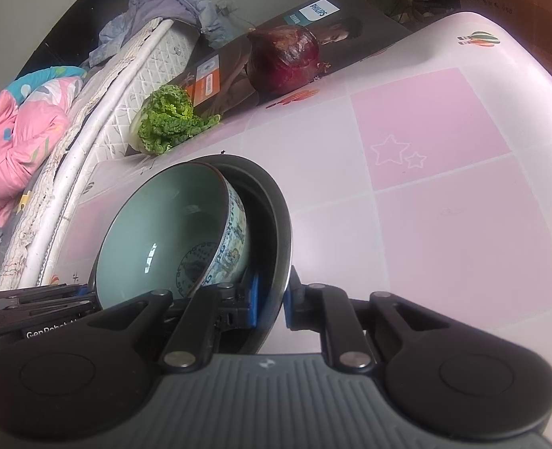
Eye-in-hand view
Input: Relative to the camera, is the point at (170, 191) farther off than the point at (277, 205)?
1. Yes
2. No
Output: 1
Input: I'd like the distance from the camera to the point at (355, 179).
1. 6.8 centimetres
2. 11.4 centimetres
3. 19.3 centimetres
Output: 3
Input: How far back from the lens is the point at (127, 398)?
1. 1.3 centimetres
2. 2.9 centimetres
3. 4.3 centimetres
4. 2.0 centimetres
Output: 3
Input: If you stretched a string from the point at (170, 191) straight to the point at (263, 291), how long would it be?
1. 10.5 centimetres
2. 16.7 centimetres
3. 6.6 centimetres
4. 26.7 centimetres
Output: 1
